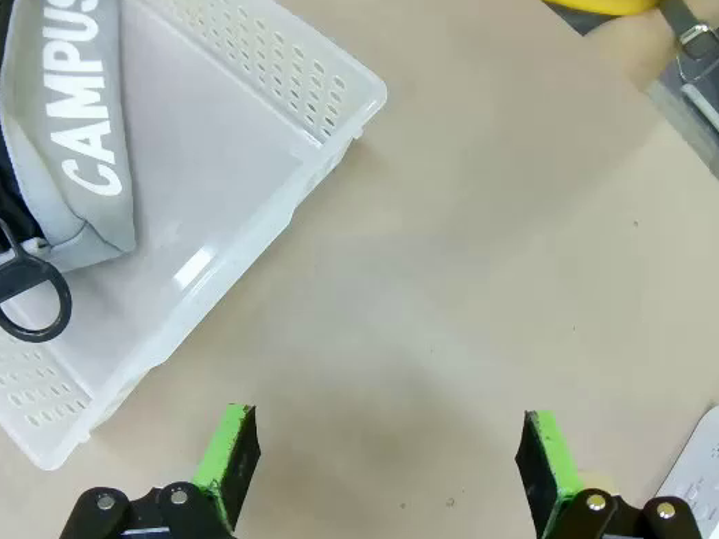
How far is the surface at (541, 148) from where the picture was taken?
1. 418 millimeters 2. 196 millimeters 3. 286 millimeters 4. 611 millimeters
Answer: 3
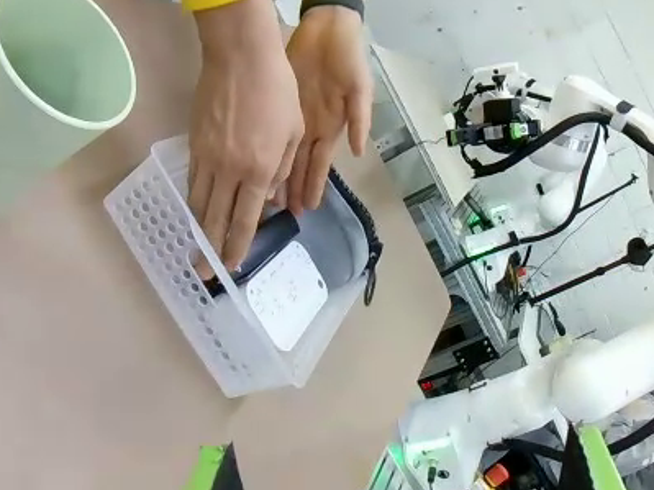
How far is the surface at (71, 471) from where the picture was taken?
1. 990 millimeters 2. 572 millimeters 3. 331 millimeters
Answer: 3
